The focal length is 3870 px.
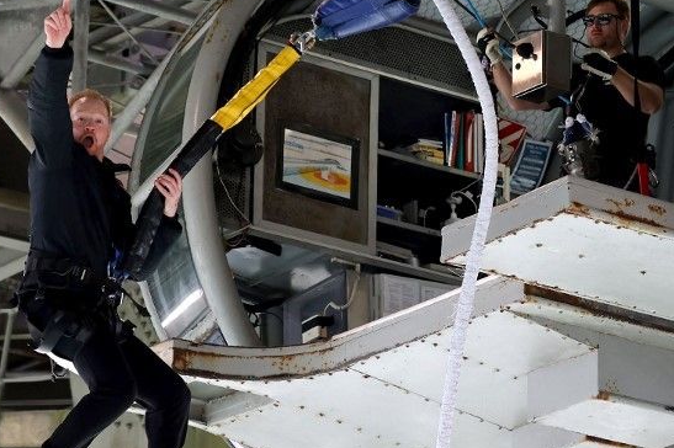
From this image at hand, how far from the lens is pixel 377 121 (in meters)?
22.5

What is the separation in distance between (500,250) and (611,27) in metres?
3.54

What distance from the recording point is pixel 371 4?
1649 cm

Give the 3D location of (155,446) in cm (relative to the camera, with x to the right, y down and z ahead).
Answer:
(-79, 97, 1690)

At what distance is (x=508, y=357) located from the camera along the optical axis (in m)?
16.5

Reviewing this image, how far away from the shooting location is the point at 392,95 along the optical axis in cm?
2313

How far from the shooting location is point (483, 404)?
17.9m

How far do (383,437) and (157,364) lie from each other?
9.15 feet

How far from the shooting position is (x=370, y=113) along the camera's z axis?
22388 mm

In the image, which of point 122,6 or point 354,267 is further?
point 122,6

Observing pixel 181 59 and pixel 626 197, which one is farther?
pixel 181 59

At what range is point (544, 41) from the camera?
51.3ft

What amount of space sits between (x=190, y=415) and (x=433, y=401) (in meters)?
2.23

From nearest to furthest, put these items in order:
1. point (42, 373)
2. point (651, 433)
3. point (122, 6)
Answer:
point (651, 433), point (122, 6), point (42, 373)

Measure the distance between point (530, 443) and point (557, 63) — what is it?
2.72 meters

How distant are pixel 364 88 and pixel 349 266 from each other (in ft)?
4.32

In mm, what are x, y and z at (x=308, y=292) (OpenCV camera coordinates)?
(-162, 391, 22127)

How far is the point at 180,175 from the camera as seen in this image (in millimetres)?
16335

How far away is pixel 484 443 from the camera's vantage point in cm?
1902

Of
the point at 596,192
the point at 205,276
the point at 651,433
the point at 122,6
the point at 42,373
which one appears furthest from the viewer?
the point at 42,373

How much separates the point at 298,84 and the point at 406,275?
1248 mm

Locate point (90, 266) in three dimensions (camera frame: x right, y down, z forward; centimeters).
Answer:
(-102, 18, 1613)

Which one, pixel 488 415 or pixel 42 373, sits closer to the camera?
pixel 488 415
